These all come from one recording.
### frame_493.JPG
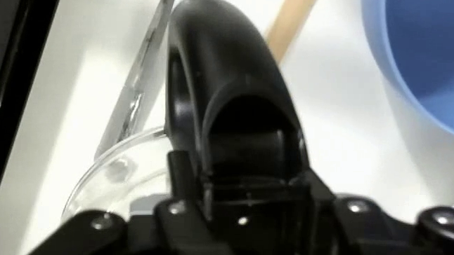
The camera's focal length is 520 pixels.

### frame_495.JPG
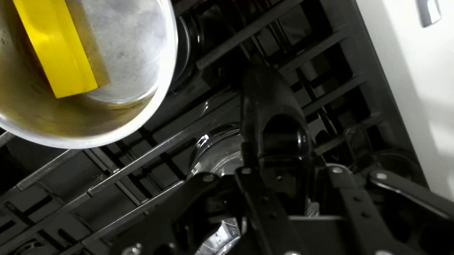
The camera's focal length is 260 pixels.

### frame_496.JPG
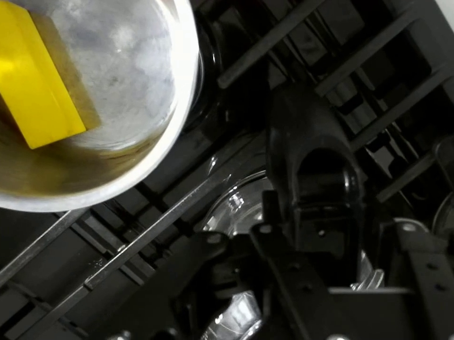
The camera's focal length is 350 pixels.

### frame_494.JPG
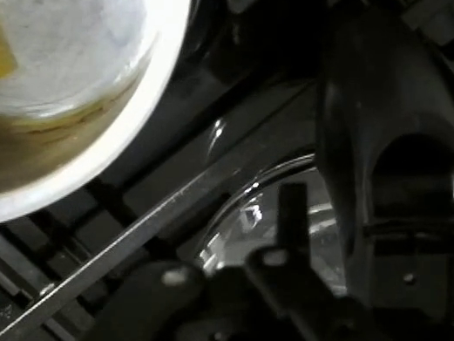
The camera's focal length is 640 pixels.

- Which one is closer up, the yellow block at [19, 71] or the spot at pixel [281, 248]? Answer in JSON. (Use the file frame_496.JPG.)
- {"answer": "spot at pixel [281, 248]"}
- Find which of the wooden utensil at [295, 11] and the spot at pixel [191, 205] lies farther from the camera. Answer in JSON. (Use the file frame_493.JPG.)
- {"answer": "wooden utensil at [295, 11]"}
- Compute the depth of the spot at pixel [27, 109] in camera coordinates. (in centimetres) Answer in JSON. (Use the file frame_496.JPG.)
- {"answer_cm": 22.0}
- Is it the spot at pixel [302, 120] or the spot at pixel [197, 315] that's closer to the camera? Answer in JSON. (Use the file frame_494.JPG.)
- {"answer": "spot at pixel [197, 315]"}
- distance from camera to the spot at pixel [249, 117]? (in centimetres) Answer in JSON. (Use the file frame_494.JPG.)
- {"answer_cm": 30.8}
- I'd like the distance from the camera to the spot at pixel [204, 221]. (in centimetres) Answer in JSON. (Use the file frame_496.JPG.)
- {"answer_cm": 31.6}
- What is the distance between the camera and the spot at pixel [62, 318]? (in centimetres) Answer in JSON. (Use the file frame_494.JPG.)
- {"answer_cm": 34.6}
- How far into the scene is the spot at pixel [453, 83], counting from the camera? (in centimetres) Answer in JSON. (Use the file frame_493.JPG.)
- {"answer_cm": 35.3}
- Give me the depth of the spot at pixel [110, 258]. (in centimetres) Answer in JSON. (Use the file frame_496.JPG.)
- {"answer_cm": 32.1}
